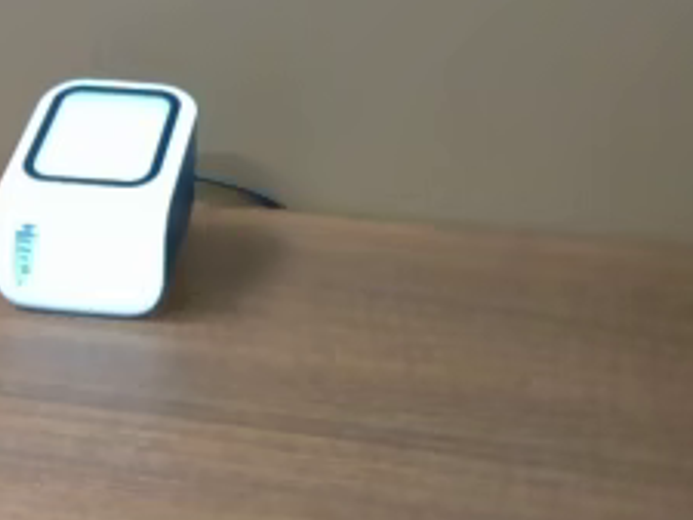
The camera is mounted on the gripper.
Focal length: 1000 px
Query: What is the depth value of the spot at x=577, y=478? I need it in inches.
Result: 16.2 inches
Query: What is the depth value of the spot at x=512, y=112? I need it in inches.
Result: 23.7 inches
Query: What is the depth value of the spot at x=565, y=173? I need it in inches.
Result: 24.2 inches
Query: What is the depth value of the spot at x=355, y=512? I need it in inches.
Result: 15.2 inches
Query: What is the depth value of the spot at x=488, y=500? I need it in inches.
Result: 15.6 inches
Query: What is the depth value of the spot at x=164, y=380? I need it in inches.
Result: 18.2 inches
